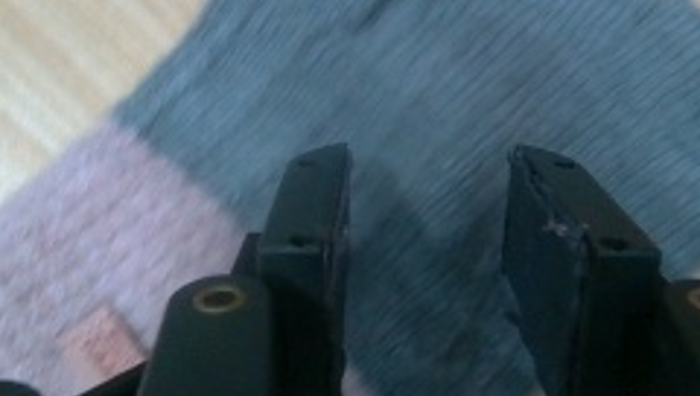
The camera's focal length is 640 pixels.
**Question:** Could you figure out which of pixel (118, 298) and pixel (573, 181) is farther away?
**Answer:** pixel (118, 298)

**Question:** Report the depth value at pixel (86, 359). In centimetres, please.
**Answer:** 12.2

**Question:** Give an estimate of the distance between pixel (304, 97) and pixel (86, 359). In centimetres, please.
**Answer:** 6.5

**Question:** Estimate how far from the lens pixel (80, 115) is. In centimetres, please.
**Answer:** 13.3

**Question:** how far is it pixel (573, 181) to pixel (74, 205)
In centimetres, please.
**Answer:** 9.6

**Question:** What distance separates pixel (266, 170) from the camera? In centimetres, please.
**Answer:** 12.9

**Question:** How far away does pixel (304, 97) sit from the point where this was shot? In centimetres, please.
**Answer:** 12.9

